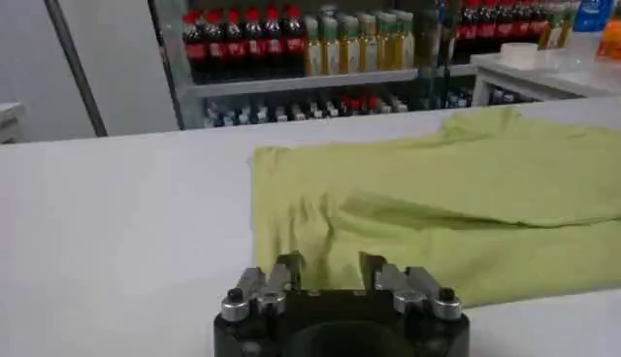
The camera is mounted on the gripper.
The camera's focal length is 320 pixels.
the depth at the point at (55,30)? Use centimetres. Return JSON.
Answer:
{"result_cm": 155.0}
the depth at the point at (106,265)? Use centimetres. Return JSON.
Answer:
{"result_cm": 27.9}
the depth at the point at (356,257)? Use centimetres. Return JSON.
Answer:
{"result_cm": 25.5}
